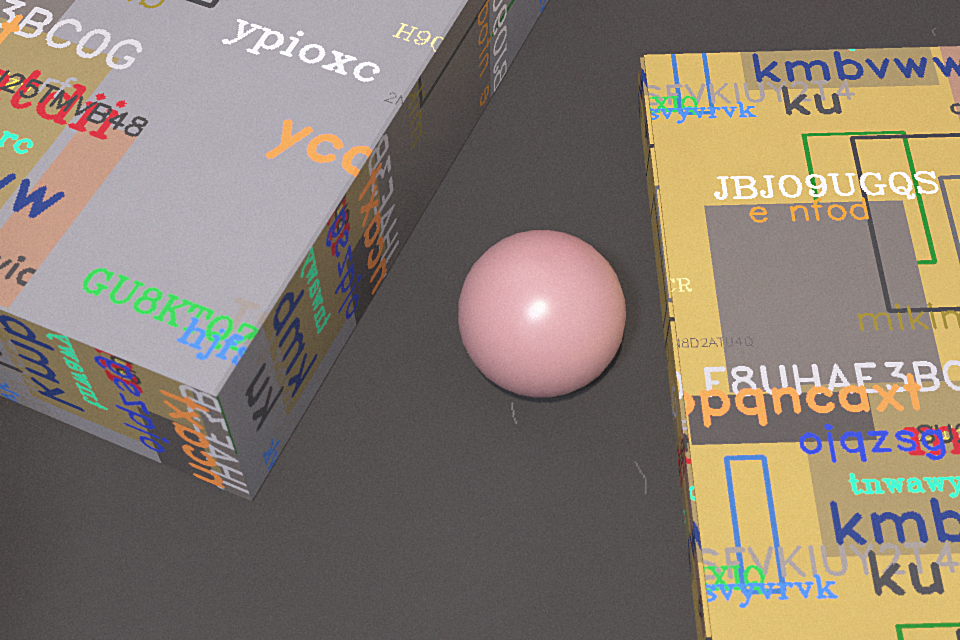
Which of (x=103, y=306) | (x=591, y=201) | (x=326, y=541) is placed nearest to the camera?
(x=103, y=306)

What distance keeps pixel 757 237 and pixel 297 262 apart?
4.70 inches

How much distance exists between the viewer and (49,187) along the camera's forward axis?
1.061 ft

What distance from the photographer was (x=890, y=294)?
0.348 m

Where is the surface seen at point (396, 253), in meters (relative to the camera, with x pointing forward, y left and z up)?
(0.371, 0.022, 0.017)

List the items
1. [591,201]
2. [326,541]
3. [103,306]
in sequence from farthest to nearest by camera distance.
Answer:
1. [591,201]
2. [326,541]
3. [103,306]

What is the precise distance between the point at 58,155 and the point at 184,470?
0.259 feet

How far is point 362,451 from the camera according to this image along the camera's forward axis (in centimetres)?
34.2

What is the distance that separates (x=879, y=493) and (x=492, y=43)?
0.157 m

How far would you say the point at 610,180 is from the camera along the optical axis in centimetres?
38.6

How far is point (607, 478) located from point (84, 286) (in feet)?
0.418

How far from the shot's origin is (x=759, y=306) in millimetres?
347

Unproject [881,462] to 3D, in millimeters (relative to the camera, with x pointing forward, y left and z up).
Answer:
(323, -91, -32)

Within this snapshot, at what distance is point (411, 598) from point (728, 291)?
107 millimetres

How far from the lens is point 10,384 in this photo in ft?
1.121

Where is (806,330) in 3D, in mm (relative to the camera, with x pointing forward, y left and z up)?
(343, -78, -3)

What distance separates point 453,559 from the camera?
1.071 feet

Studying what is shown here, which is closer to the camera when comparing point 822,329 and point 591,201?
point 822,329

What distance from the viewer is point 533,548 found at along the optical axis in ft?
1.075

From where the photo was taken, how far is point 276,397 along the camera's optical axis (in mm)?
326

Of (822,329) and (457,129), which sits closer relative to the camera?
(822,329)

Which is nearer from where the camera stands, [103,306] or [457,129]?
[103,306]

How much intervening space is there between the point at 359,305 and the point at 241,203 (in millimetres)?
50
